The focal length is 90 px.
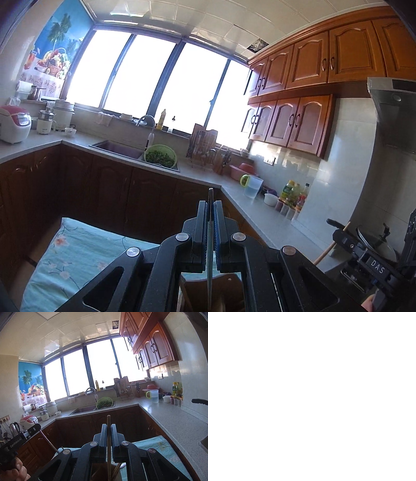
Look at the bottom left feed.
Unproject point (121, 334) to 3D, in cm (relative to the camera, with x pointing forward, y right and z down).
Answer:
(157.2, 37.9, -138.8)

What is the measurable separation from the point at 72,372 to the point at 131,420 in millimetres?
1665

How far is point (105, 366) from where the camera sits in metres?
1.873

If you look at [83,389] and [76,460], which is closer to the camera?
[76,460]

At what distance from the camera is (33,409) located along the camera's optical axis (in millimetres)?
1371

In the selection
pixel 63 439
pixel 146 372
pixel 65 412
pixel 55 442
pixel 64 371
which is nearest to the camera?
pixel 55 442

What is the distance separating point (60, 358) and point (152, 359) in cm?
205.2

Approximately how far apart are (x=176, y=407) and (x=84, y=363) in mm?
1924

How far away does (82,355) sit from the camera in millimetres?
1881

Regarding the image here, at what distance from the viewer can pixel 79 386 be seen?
1.987 metres

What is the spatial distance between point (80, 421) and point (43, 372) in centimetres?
180.2

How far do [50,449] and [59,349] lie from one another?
209.9cm

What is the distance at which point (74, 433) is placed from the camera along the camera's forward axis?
4.408ft

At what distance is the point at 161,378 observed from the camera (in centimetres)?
129.1

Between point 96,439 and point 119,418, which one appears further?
point 119,418

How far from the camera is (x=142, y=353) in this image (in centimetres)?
122.4

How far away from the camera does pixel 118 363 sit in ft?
6.009

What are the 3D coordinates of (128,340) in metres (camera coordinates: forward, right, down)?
(1.301, 0.432, -1.017)

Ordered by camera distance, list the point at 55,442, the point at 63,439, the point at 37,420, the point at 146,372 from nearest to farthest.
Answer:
the point at 37,420, the point at 55,442, the point at 63,439, the point at 146,372

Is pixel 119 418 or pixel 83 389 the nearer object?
pixel 119 418

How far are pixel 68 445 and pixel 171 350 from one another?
80.88 inches

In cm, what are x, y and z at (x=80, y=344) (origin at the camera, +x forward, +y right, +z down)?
(178.1, -56.5, -126.5)

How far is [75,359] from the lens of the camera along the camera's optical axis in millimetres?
1909
